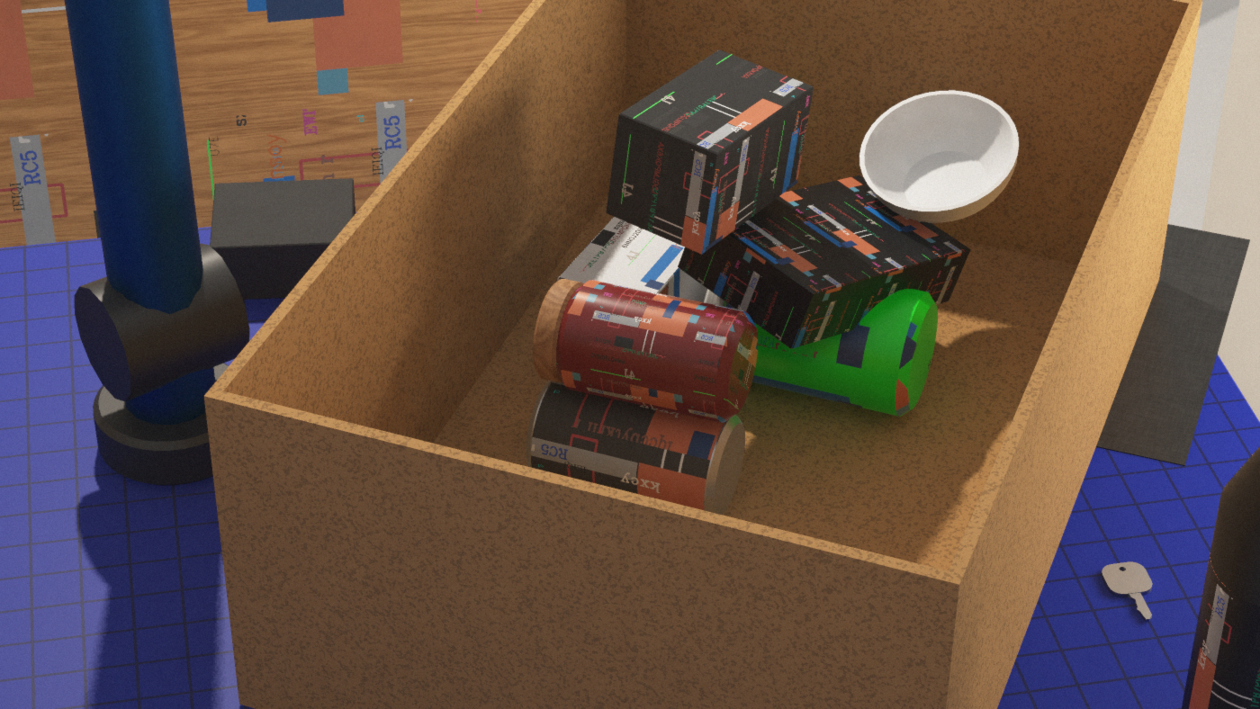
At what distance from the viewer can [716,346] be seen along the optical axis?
1.536 m

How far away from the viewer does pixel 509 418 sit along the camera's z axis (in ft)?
5.536

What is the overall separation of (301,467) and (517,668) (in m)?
0.156

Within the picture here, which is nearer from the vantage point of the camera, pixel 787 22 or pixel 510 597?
pixel 510 597

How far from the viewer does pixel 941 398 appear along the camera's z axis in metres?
1.707

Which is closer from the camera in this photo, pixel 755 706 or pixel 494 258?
pixel 755 706

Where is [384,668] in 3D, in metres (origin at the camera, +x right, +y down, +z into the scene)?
(-0.133, 0.169, 1.421)

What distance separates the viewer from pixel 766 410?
1.696 metres

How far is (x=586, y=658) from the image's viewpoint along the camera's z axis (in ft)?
4.461

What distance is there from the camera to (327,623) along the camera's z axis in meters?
1.417

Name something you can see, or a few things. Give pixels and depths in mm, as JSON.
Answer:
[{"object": "jar", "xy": [646, 348], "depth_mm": 1547}, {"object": "bowl", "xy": [940, 156], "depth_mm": 1755}]

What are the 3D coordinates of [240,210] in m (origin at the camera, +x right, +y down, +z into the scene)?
(-0.267, -0.098, 1.803)

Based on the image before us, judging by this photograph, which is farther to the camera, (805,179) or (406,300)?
(805,179)

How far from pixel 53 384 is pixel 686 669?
1.883 feet

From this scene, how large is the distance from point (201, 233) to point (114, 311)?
0.296m

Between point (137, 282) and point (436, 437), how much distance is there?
0.221 m

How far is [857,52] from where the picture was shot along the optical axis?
179.5 cm

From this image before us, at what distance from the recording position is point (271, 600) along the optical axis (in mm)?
1423
